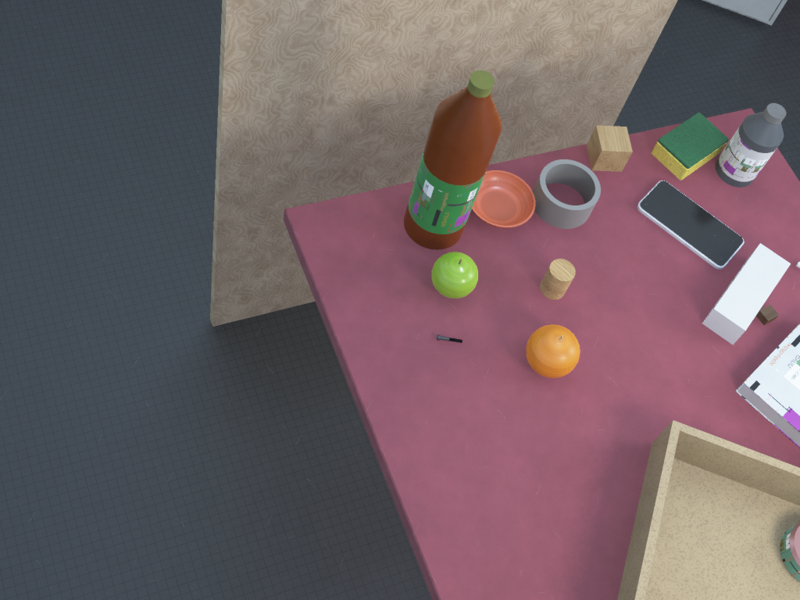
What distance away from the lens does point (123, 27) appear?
2.74m

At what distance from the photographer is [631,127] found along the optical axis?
285.5 cm

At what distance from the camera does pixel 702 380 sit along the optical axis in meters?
1.53

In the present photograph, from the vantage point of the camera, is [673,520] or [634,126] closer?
[673,520]

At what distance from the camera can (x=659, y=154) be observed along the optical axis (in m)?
1.72

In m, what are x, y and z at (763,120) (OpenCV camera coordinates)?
(0.542, -0.267, 1.632)

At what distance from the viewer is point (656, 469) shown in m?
1.40

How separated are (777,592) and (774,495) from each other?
5.17 inches

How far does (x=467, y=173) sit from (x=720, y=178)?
52.3 centimetres

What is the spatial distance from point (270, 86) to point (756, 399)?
34.59 inches

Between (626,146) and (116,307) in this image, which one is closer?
(626,146)

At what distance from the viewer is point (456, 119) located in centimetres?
136.1

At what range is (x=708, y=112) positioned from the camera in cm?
293.1

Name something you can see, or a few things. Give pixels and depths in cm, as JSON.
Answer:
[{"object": "block", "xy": [746, 294], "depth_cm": 157.0}, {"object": "bottle", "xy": [751, 146], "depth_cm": 165.1}]

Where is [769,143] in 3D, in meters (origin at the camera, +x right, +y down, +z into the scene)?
(0.554, -0.235, 1.641)

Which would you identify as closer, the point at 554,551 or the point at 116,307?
the point at 554,551

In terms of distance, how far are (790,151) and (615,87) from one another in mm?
993

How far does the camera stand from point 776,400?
150.4 cm
